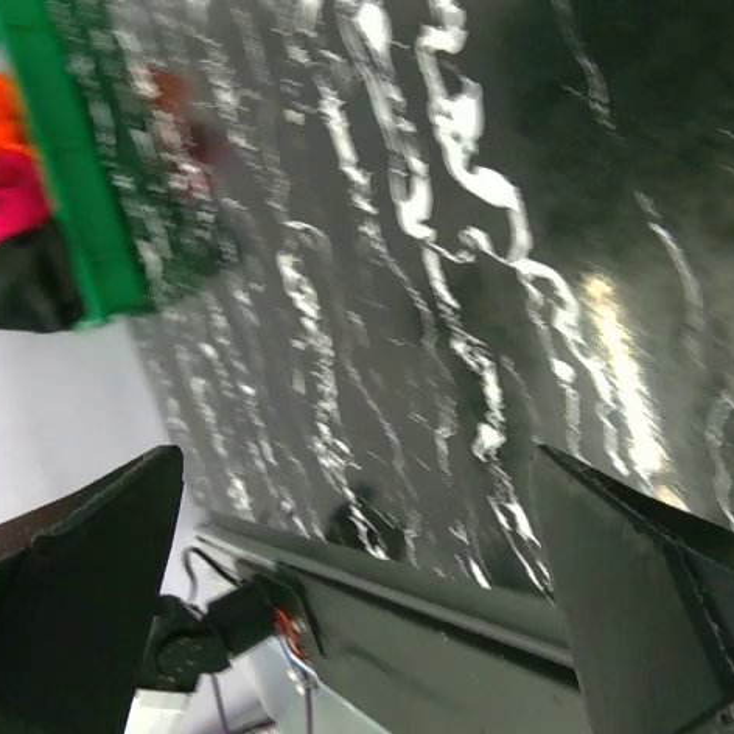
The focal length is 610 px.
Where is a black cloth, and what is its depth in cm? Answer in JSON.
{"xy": [24, 288], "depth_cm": 67.2}
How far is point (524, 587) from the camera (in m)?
0.278
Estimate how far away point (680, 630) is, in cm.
8.0
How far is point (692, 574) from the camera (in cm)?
7.7
